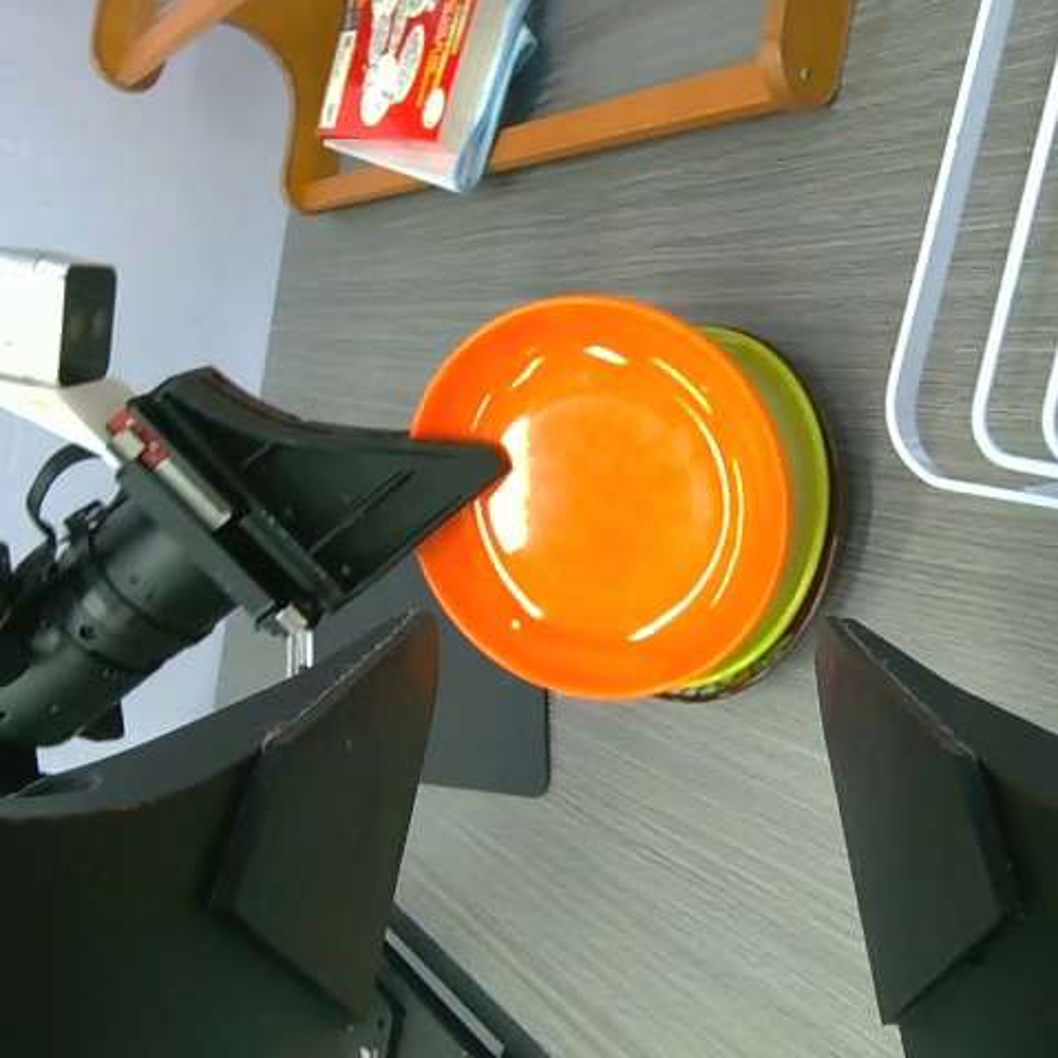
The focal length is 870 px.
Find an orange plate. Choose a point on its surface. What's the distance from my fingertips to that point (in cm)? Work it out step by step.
Where the fingertips would meet: pixel (623, 631), depth ~ 14.9 cm
Orange plate: pixel (615, 570), depth ~ 33.3 cm
Forward = object depth - fingertip depth = 33.3 - 14.9 = 18.4 cm
Right of the fingertips ~ -0.7 cm
Down from the fingertips ~ -0.1 cm
Total distance = sqrt(forward**2 + right**2 + down**2) = sqrt(18.4**2 + (-0.7)**2 + (-0.1)**2) = 18.4 cm
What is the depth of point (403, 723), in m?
0.13
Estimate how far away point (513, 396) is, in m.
0.33
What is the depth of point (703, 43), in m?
0.40
